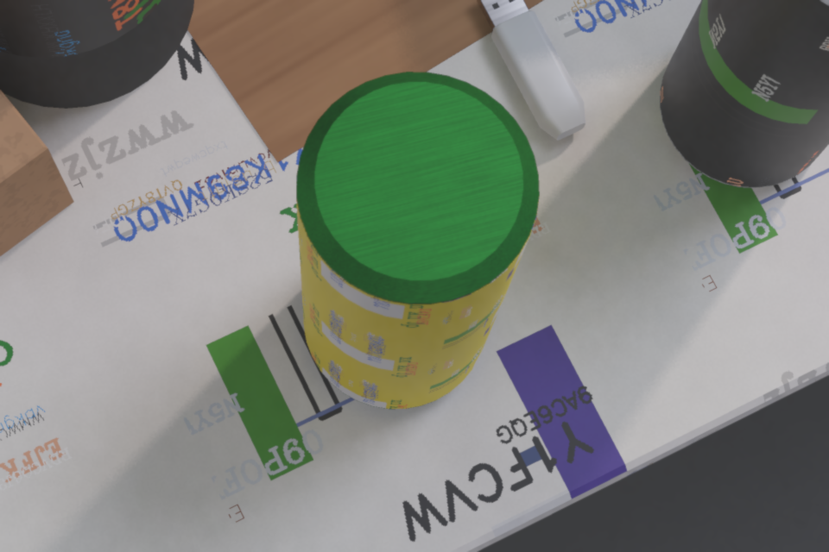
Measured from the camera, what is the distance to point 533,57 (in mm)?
504

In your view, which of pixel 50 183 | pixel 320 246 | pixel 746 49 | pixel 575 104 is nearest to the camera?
pixel 320 246

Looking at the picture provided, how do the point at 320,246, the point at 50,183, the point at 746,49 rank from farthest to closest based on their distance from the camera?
1. the point at 50,183
2. the point at 746,49
3. the point at 320,246

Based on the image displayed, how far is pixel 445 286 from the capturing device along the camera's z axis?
35.8 cm

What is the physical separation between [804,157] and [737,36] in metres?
0.069

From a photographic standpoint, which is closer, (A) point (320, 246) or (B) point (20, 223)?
(A) point (320, 246)

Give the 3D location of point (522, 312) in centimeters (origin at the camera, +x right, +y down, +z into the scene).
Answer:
(3.2, 1.1, 49.4)

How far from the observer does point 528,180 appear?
1.195 feet

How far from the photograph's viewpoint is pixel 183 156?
50.1cm

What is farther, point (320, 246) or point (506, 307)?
point (506, 307)

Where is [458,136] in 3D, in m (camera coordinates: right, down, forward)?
(0.009, -0.030, 0.365)

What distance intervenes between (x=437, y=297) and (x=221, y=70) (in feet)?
0.575

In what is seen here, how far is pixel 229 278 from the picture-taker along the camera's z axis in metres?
0.492

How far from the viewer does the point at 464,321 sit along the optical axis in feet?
1.269

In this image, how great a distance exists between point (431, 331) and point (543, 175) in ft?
0.430

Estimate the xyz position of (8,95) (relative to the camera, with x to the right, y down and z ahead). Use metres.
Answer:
(-0.121, -0.054, 0.502)

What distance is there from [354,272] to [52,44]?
0.144 meters

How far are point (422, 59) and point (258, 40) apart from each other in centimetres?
5.0

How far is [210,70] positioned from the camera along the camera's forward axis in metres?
0.508

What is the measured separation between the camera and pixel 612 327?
0.494m

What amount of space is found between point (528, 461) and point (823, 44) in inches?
5.94

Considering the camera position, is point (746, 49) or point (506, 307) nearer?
point (746, 49)

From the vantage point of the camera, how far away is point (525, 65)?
0.503 meters
